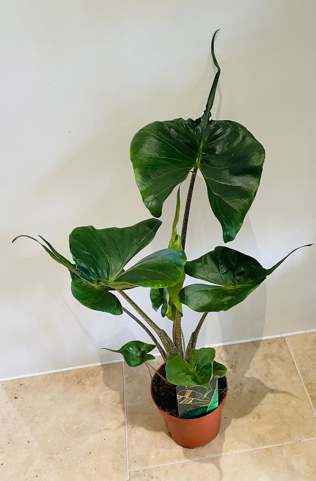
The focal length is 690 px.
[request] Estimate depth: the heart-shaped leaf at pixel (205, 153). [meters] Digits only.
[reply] 1.026
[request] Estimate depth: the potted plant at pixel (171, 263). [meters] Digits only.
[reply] 0.969
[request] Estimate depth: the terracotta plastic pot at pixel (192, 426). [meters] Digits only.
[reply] 1.171
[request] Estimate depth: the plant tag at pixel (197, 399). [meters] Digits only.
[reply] 1.131
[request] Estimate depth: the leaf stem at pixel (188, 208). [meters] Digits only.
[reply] 1.045
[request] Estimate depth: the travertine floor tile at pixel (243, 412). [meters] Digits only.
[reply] 1.282
